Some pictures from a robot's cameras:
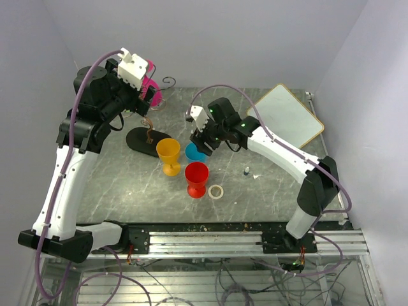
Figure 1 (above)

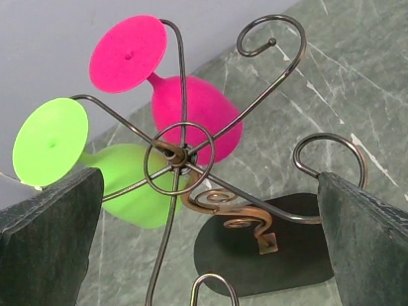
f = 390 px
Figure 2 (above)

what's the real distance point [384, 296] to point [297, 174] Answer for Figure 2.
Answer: 48.6cm
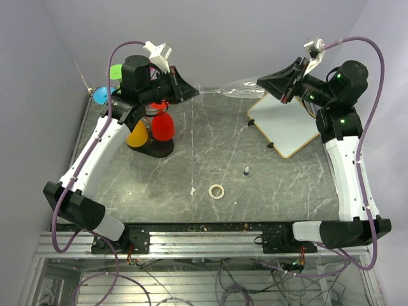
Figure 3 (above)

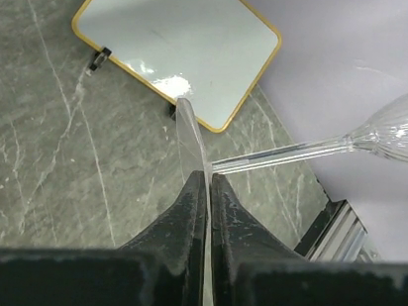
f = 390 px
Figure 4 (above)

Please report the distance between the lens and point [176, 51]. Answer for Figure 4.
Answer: 61.3cm
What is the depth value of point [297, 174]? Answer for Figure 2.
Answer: 57.4cm
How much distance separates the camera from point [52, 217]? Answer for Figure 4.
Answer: 49.0cm
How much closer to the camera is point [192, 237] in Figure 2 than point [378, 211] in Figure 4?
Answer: 23.1cm
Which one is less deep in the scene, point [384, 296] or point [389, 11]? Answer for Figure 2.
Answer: point [384, 296]
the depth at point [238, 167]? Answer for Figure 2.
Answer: 61.5cm
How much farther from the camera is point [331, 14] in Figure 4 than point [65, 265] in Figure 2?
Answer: 57.4cm
